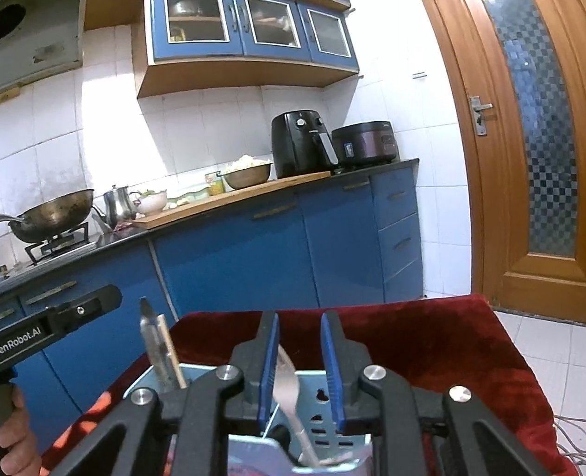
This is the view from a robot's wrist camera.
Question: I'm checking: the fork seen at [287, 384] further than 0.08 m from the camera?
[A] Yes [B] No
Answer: A

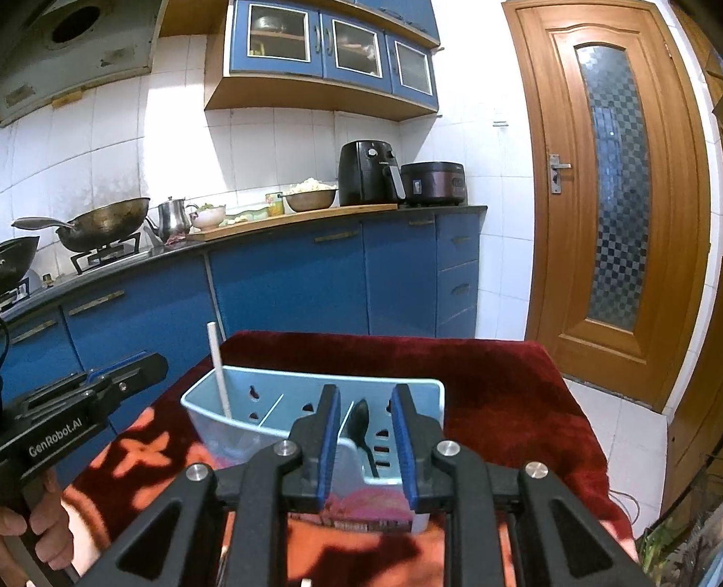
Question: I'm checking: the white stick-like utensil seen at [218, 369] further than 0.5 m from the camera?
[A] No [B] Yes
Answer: A

